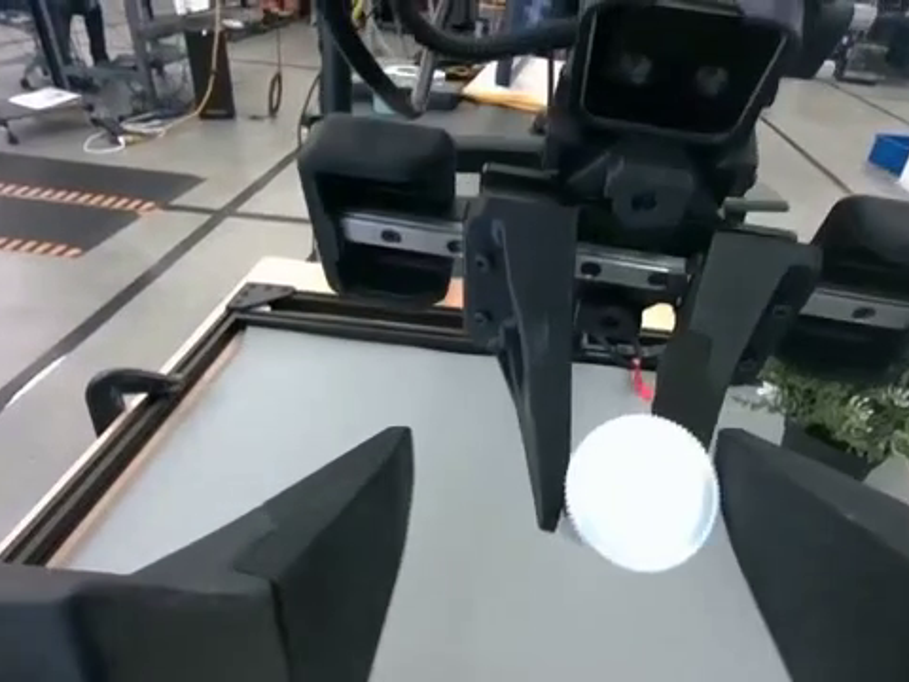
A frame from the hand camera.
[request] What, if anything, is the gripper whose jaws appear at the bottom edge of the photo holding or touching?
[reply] Its right jaw appears to be against or very near a round white cap, but the jaws are open and are not clasping anything between them.
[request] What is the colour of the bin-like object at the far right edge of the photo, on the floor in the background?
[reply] Blue
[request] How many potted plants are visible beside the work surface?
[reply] There is one potted plant visible.
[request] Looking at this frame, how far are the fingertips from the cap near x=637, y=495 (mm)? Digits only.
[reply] 14
